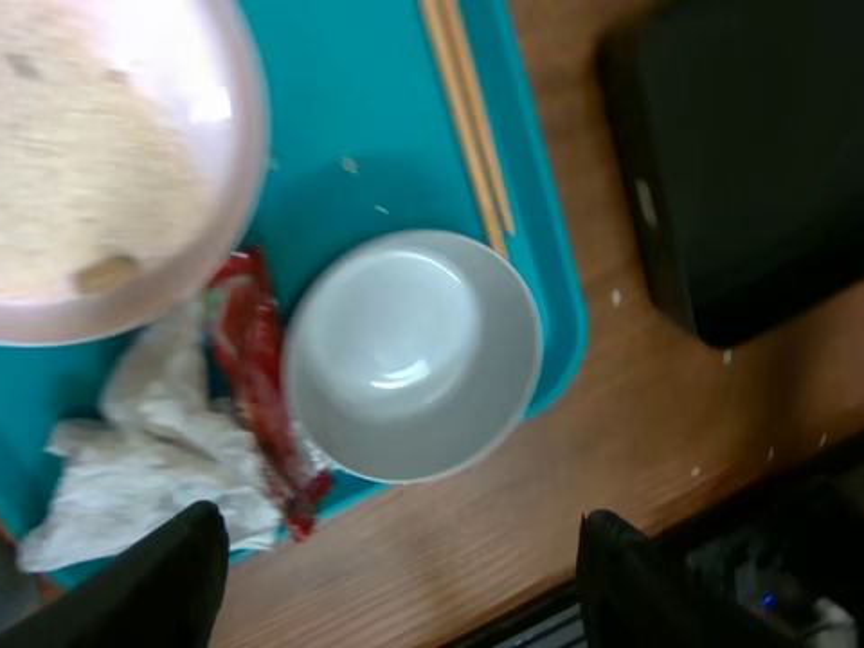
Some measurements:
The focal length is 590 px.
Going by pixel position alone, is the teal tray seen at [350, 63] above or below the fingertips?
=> In the camera image, the teal tray seen at [350, 63] is above the fingertips.
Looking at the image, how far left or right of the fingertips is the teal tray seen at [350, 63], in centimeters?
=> Should be 2.5cm left.
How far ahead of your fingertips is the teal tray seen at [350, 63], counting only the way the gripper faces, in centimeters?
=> Roughly 21.9cm ahead of the tips.
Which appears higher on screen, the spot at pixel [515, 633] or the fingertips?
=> In the photo, the fingertips appear higher than the spot at pixel [515, 633].
